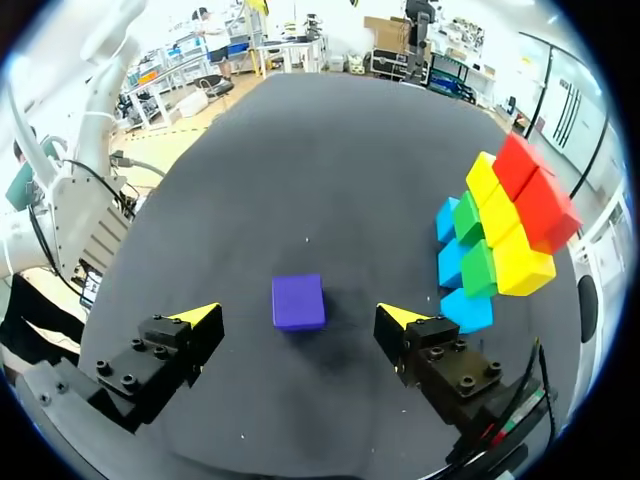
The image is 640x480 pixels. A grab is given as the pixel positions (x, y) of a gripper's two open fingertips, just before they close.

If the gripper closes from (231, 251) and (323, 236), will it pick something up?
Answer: No

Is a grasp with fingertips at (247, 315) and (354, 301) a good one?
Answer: Yes

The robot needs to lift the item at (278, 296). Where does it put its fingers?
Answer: [[262, 310], [339, 305]]

